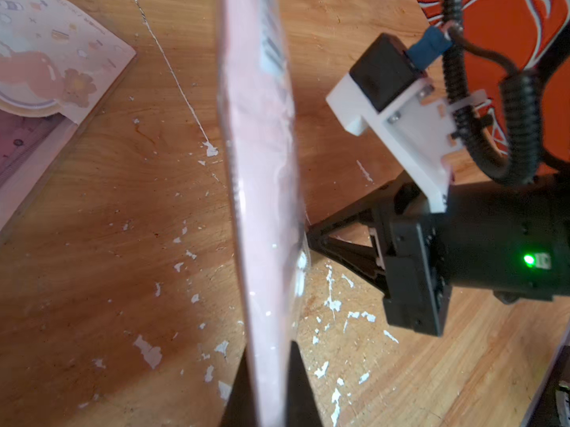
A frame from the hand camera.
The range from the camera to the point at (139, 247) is seventeen centimetres.
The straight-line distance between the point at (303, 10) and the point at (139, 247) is thirty-five centimetres.
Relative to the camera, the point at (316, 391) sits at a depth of twenty centimetres.
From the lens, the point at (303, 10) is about thirty-five centimetres away.
